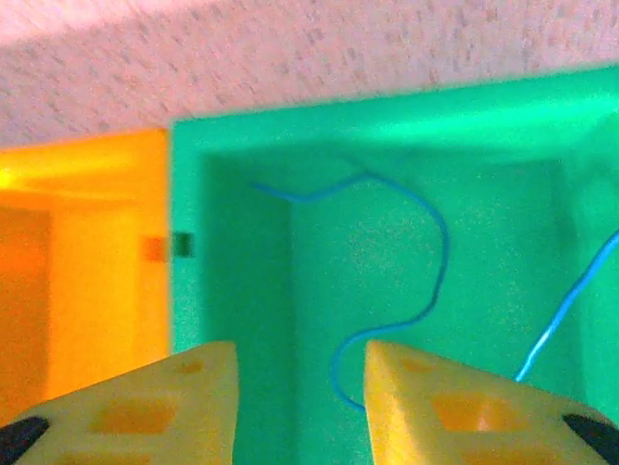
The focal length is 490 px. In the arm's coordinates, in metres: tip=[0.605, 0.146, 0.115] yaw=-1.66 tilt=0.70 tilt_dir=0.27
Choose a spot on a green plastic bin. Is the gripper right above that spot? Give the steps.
Green plastic bin: at (535, 166)
Where the gripper would land: (374, 321)
Offset right in the image ≈ 0.059 m
Offset up in the image ≈ 0.054 m
Image right, in the arm's axes = (cos(yaw), sin(yaw)) = (cos(-1.66), sin(-1.66)) = (-0.089, -0.996)
Image up, in the arm's axes = (-sin(yaw), cos(yaw)) = (0.996, -0.089)
Move = offset right * image right + offset up * image up = 0.059 * (-0.089, -0.996) + 0.054 * (0.996, -0.089) = (0.049, -0.064) m
Goal = tip + move = (0.605, 0.146) + (0.049, -0.064) = (0.654, 0.082) m
Length of the move = sqrt(0.049^2 + (-0.064)^2) = 0.081 m
Lined up (within 0.02 m)? 0.081 >= 0.02, so no
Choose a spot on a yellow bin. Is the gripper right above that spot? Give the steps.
Yellow bin: at (30, 275)
Where the gripper would land: (374, 321)
Offset right in the image ≈ -0.152 m
Offset up in the image ≈ 0.019 m
Image right, in the arm's axes = (cos(yaw), sin(yaw)) = (cos(-1.66), sin(-1.66)) = (-0.089, -0.996)
Image up, in the arm's axes = (-sin(yaw), cos(yaw)) = (0.996, -0.089)
Move = offset right * image right + offset up * image up = -0.152 * (-0.089, -0.996) + 0.019 * (0.996, -0.089) = (0.032, 0.150) m
Goal = tip + move = (0.605, 0.146) + (0.032, 0.150) = (0.637, 0.296) m
Length of the move = sqrt(0.032^2 + 0.150^2) = 0.153 m
Lined up (within 0.02 m)? 0.153 >= 0.02, so no
